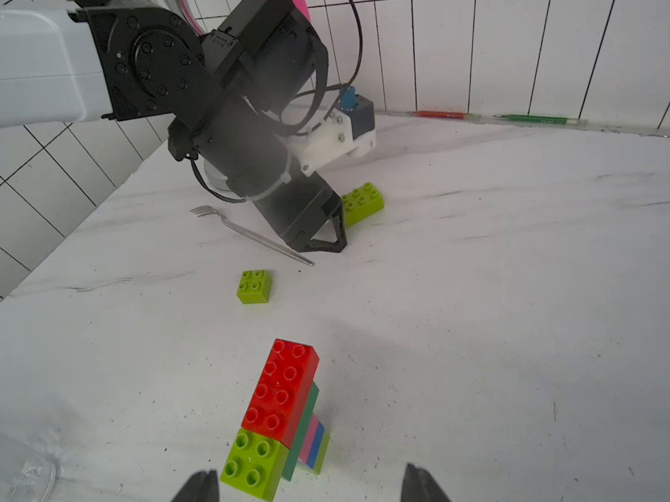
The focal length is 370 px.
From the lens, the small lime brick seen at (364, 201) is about 44cm away.
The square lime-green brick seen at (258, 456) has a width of 4cm.
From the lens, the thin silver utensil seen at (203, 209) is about 56cm away.
